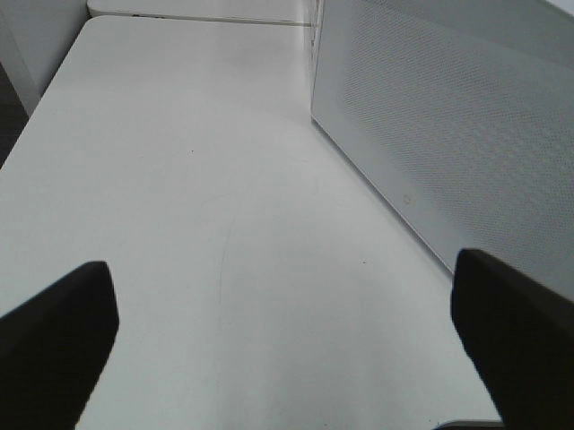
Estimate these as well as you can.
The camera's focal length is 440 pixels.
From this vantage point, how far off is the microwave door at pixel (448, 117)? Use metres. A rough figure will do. around 0.35 metres
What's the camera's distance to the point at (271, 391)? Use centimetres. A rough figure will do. around 34 centimetres
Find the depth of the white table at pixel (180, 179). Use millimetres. around 481 millimetres
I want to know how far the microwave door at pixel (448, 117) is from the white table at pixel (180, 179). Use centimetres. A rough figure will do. around 28 centimetres
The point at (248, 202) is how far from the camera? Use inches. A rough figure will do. around 18 inches
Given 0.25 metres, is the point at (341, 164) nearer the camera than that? no
